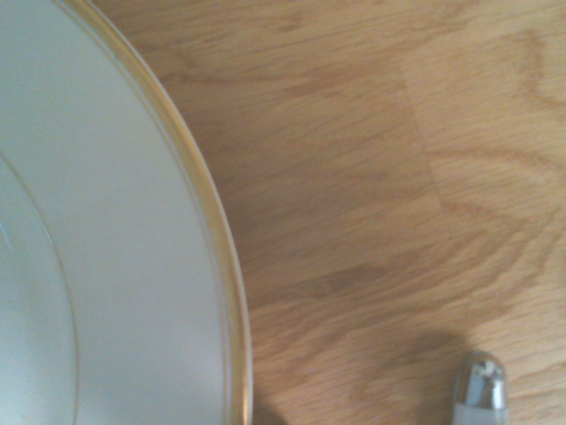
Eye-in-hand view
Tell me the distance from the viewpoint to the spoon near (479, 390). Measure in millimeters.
142 mm
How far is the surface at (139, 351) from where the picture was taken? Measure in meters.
0.137 m
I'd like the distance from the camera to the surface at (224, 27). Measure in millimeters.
161 mm
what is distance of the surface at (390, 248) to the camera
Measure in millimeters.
156 mm
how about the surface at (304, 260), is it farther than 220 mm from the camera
No
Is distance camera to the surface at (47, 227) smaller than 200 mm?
Yes
